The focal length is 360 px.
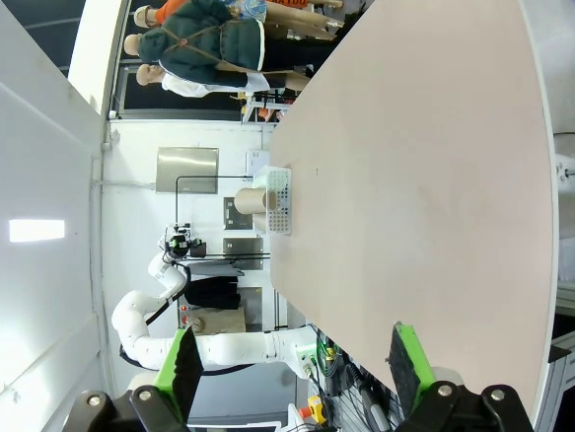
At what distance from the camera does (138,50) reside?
74.21 inches

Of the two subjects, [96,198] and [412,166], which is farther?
[96,198]

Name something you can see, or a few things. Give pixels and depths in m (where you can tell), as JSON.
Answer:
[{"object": "basket", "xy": [281, 200], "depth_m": 1.064}, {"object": "tan cup", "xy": [252, 200]}]

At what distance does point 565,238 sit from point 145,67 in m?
2.737

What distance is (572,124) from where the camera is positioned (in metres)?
0.893

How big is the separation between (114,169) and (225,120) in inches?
58.92

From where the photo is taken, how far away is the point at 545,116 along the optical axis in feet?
0.768

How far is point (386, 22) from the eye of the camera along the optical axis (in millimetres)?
474

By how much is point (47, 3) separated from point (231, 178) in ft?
12.445

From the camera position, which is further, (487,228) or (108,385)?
(108,385)

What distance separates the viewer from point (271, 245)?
1.334 meters

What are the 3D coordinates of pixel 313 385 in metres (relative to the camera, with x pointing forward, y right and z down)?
(1.217, 0.094, 0.623)

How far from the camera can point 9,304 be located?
1.839 m

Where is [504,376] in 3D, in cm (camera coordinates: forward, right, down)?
(26.2, 19.9, 14.5)

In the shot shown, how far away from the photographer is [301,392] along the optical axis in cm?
407.2

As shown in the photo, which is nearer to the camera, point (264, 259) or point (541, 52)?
point (541, 52)

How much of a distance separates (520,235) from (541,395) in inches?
6.22

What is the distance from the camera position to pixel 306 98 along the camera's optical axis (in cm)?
89.1
